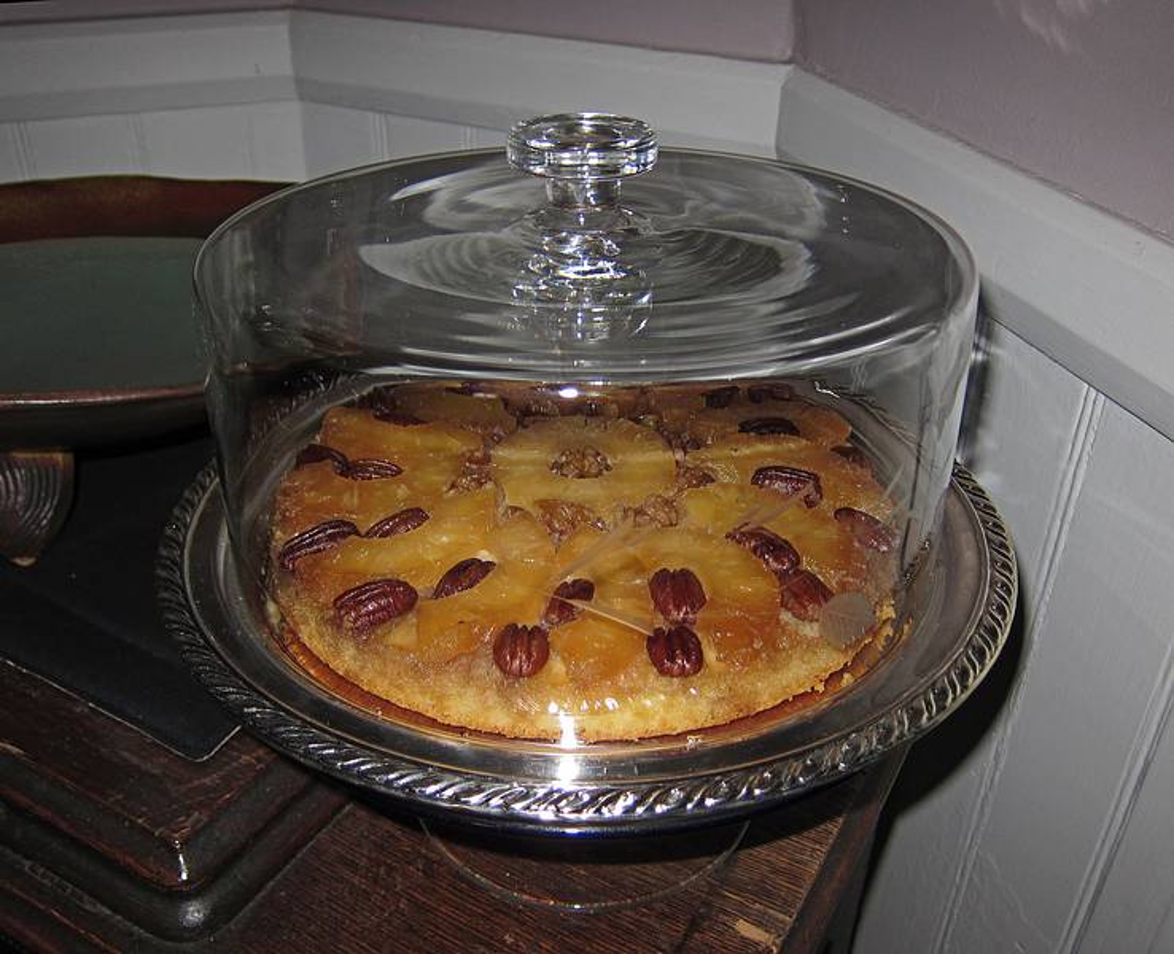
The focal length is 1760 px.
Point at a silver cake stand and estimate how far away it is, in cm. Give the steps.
Location: (622, 767)
Edges: (221, 697), (966, 697)
Size in the image = 966 - 221 = 745 px
True size ≈ 27.3 cm
Distance from the camera = focal length · true size / size in the image = 1760 · 27.3 / 745 = 64.5 cm
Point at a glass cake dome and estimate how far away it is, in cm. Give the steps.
Location: (584, 425)
Edges: (221, 438), (960, 412)
Size in the image = √((960 - 221)² + (438 - 412)²) = 739 px
True size ≈ 29.4 cm
Distance from the camera = focal length · true size / size in the image = 1760 · 29.4 / 739 = 70.0 cm
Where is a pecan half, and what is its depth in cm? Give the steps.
Location: (374, 604)
Edges: (339, 614), (415, 592)
Size in the image = √((415 - 339)² + (614 - 592)²) = 79 px
True size ≈ 3.0 cm
Distance from the camera = focal length · true size / size in the image = 1760 · 3.0 / 79 = 66.8 cm
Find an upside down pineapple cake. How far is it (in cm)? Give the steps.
Location: (584, 555)
Edges: (274, 550), (894, 555)
Size in the image = √((894 - 274)² + (555 - 550)²) = 620 px
True size ≈ 24.4 cm
Distance from the camera = focal length · true size / size in the image = 1760 · 24.4 / 620 = 69.3 cm
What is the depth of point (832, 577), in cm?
69.8
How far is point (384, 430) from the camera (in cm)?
75.4
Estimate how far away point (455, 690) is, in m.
0.656
